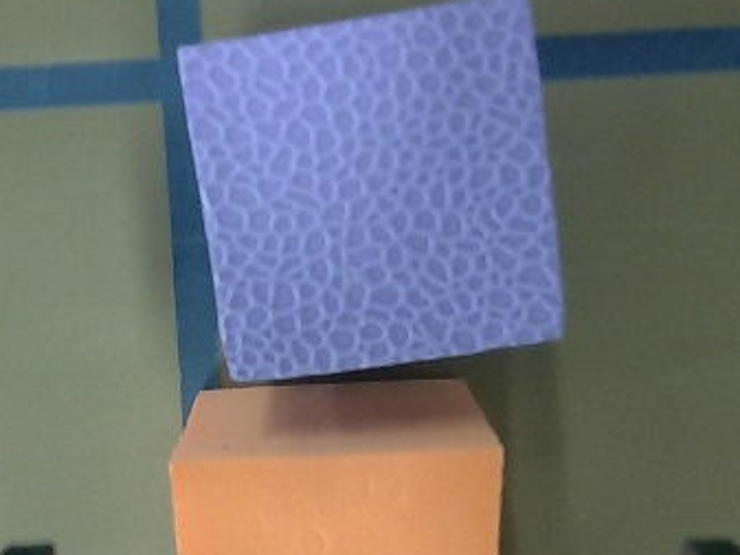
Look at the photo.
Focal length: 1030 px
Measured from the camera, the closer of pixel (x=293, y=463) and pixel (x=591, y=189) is pixel (x=293, y=463).
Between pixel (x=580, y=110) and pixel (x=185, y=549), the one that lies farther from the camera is pixel (x=580, y=110).
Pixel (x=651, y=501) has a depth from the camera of 251 mm.
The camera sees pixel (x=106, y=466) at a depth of 246 mm.
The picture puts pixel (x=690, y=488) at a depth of 250 mm.
